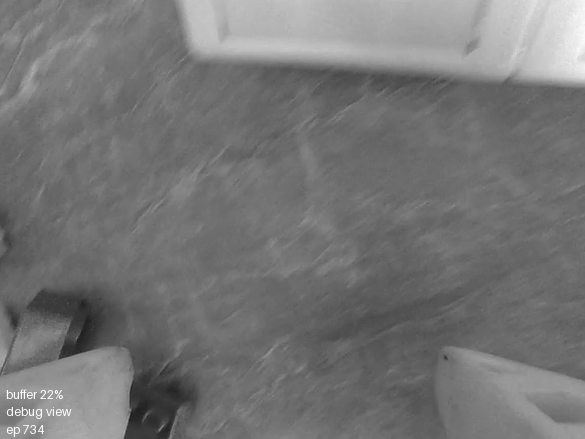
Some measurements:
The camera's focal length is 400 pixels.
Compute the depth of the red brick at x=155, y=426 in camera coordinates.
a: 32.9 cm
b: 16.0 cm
b
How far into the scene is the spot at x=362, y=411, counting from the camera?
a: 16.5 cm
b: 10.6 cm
a
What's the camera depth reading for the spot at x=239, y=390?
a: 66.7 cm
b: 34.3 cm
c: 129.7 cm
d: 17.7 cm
d
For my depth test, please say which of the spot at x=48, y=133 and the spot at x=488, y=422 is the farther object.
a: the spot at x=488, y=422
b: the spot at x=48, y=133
b
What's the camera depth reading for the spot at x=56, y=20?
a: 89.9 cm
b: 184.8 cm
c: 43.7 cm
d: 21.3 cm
d
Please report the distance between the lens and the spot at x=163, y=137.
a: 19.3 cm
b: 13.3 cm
a
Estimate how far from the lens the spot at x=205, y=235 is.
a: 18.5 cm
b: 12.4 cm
a
